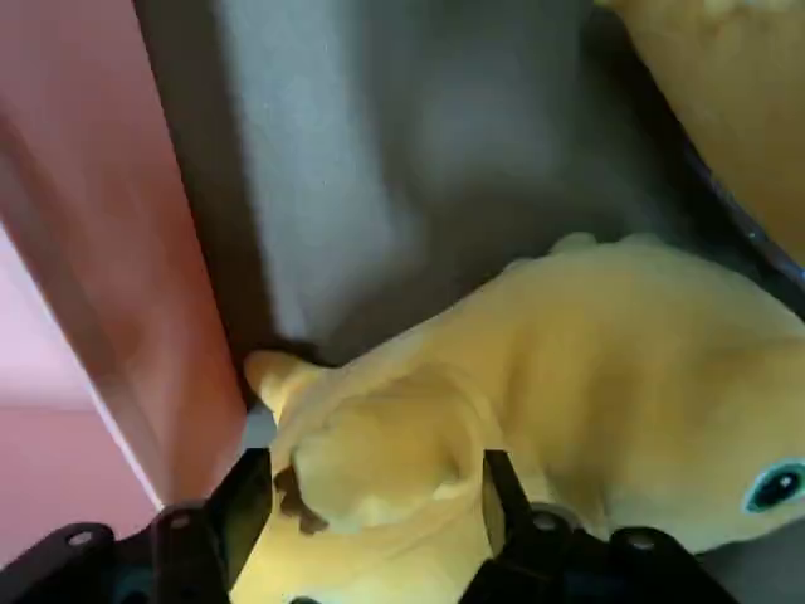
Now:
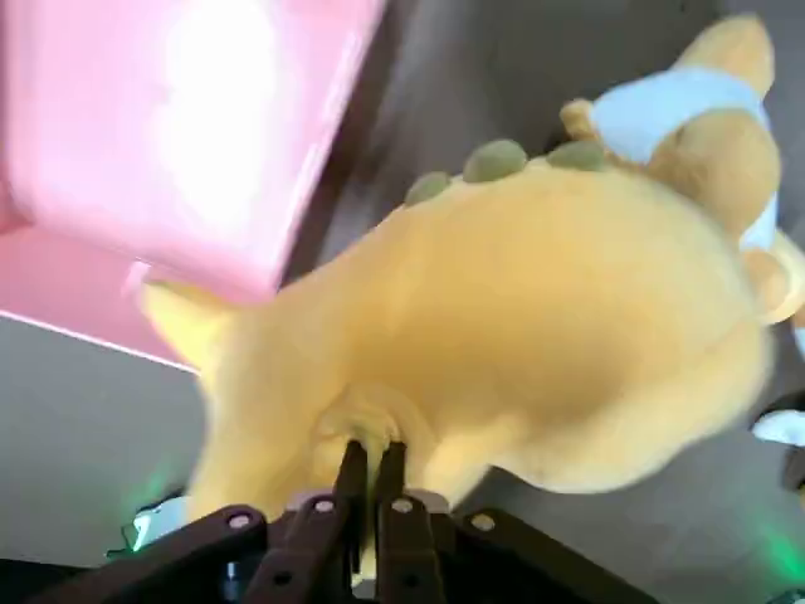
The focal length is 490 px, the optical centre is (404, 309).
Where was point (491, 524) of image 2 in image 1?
on the gripper
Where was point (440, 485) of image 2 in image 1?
moved
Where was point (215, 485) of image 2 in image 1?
moved
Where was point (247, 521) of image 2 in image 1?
on the gripper
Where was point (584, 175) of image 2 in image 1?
moved
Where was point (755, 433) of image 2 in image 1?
out of view
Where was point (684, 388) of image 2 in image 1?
out of view
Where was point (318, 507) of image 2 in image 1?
on the gripper
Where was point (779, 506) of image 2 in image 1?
out of view
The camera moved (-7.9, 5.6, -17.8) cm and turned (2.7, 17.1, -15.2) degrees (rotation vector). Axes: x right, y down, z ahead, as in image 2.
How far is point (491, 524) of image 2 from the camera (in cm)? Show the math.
Same point in image 1: it moves with the camera, so can't triangulate
Depth by eye ≈ 10.1 cm
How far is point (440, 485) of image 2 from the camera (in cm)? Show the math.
Same point in image 1: it moved, so can't triangulate
Depth by eye ≈ 14.2 cm
